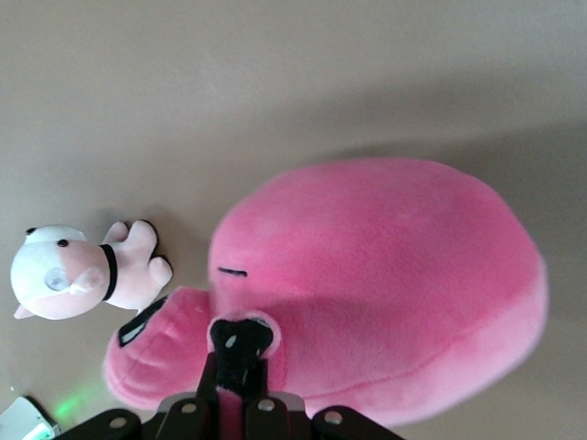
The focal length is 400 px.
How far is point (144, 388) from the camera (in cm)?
17.5
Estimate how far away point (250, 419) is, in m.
0.110
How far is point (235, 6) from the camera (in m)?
0.375
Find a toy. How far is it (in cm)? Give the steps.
Pixel: (61, 273)
Endpoints: (10, 274), (169, 266)
Span in pixels = √((169 - 10)² + (274 - 266)²) = 159 px
True span ≈ 18.5 cm
Distance = focal length · true span / span in pixels = 400 · 18.5 / 159 = 46.5 cm
